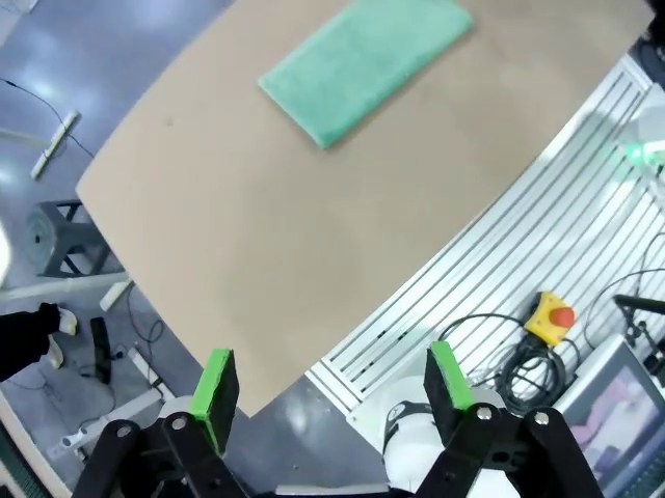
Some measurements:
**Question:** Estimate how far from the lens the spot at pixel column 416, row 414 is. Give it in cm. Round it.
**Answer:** Roughly 56 cm from the viewpoint.

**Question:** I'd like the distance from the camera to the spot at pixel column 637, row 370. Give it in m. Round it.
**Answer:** Depth: 0.57 m.

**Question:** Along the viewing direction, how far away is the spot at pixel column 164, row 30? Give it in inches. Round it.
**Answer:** Close to 62 in.

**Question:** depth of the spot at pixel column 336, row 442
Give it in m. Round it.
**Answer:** Approximately 1.52 m.

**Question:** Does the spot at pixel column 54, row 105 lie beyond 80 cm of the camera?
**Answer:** yes

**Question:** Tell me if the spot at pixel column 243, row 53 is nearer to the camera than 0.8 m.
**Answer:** yes

